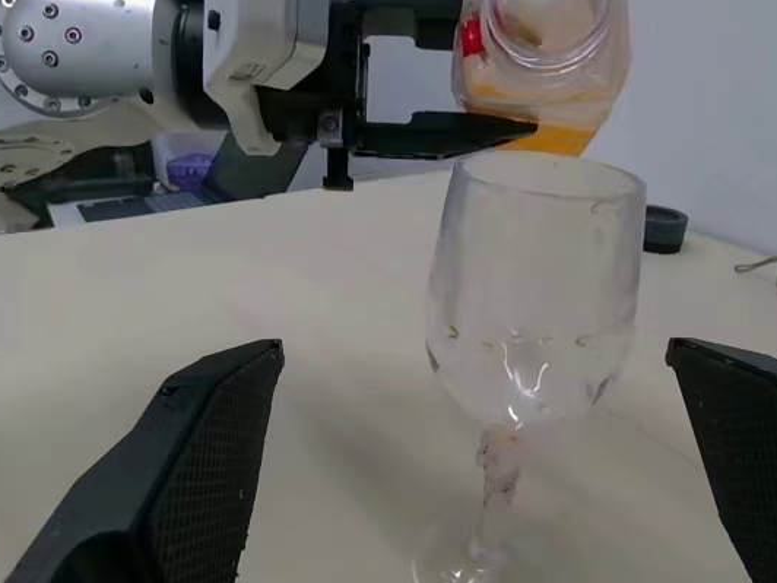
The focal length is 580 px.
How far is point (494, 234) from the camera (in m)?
0.171
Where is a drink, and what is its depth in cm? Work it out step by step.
Location: (542, 111)
Edges: (454, 54), (630, 54)
Size in the image = 630 - 454 = 176 px
Actual size ~ 6.2 cm
Depth = focal length * actual size / size in the image = 580 * 6.2 / 176 = 20.4 cm
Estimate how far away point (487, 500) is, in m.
0.234
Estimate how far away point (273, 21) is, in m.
0.162
